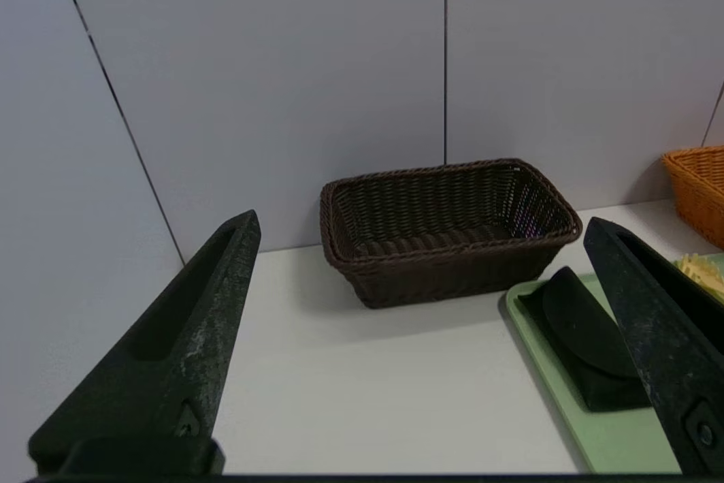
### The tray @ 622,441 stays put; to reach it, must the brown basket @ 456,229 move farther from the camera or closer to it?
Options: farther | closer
closer

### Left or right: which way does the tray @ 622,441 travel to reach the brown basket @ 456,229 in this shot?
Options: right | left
left

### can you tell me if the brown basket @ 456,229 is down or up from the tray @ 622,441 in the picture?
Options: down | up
up

